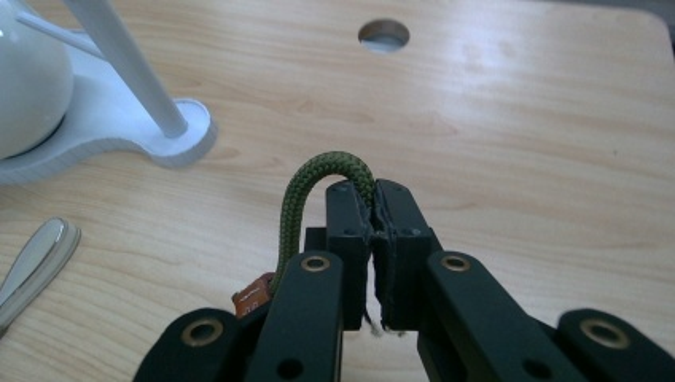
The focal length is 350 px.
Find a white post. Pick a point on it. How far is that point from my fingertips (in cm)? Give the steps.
Where the fingertips would meet: at (363, 217), depth ≈ 11.2 cm
White post: at (109, 38), depth ≈ 19.5 cm
Ahead = object depth - fingertip depth = 19.5 - 11.2 = 8.3 cm
Right of the fingertips ≈ -13.8 cm
Down from the fingertips ≈ -9.5 cm
Distance = sqrt(ahead^2 + right^2 + down^2) = sqrt(8.3^2 + (-13.8)^2 + (-9.5)^2) = 18.7 cm
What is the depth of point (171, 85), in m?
0.316
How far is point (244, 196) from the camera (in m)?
0.256
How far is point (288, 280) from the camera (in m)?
0.067
